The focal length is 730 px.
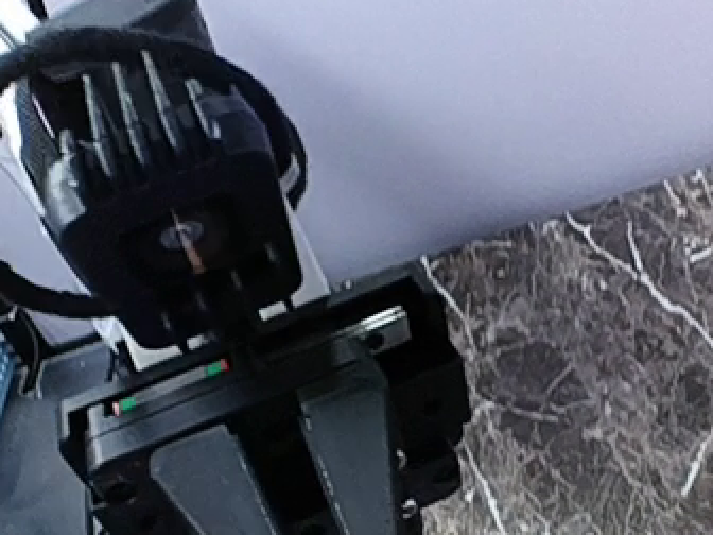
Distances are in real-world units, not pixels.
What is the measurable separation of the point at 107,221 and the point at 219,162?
0.019 m

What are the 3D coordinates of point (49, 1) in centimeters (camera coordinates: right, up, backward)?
(-28.9, 25.1, -61.3)

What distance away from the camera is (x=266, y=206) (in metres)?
0.118

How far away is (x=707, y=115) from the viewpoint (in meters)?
0.765

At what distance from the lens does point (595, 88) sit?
73.1 cm

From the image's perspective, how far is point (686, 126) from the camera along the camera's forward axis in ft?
2.520

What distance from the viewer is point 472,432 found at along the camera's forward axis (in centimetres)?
56.8

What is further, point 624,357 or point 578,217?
point 578,217

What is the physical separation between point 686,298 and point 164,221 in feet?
1.943

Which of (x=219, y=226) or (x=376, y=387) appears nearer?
(x=219, y=226)

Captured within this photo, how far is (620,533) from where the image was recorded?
0.454m

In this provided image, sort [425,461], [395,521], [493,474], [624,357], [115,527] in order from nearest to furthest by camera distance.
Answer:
[395,521]
[115,527]
[425,461]
[493,474]
[624,357]

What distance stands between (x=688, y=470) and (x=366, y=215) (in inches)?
16.92

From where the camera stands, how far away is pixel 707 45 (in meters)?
0.718

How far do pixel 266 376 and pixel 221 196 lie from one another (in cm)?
6.3

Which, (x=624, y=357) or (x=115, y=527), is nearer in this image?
(x=115, y=527)

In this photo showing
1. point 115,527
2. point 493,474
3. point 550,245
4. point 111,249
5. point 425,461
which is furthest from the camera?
point 550,245

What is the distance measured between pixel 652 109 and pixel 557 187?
0.142 m

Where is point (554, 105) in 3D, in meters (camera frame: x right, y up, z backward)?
(0.209, 0.172, -0.737)

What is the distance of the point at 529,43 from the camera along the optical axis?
69.9 centimetres

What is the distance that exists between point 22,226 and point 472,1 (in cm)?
53.4

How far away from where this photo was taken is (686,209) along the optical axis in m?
0.700

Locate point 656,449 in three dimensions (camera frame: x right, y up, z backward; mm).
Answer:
(222, -134, -496)
